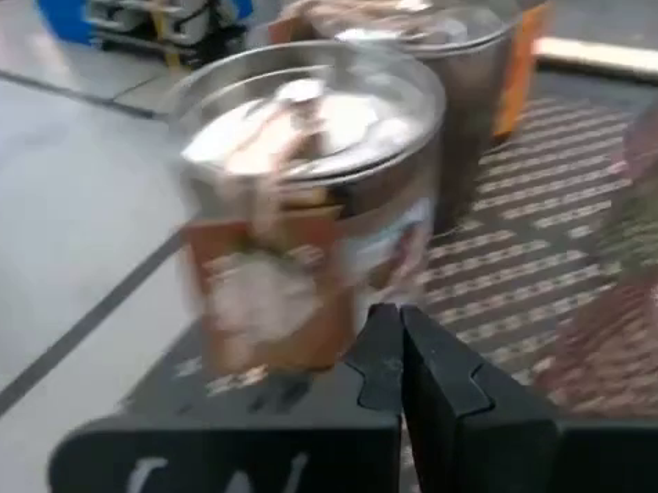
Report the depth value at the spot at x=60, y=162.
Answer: Its depth is about 211 cm.
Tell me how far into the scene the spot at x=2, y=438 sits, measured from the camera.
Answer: It's about 119 cm away.
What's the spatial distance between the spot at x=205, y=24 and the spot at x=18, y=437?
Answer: About 233 cm.
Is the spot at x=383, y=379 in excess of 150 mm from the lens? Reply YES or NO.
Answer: NO
